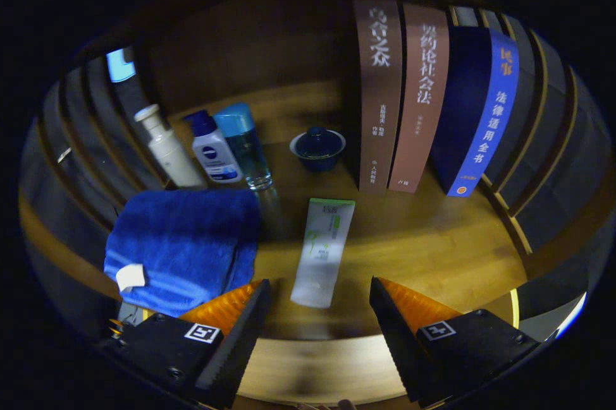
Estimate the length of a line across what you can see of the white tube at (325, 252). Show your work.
Actual size: about 4.4 cm
Opposite edges: (302, 248), (342, 256)
Size in the image = sqrt((342 - 302)^2 + (256 - 248)^2) = 41 px
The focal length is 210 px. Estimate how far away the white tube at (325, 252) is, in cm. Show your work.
Depth = focal length * actual size / size in the image = 210 * 4.4 / 41 = 22.5 cm
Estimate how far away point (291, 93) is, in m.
0.289
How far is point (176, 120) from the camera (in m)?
0.298
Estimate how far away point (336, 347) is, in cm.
14.3
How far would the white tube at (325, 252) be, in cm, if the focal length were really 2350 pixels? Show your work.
Depth = focal length * actual size / size in the image = 2350 * 4.4 / 41 = 252.2 cm
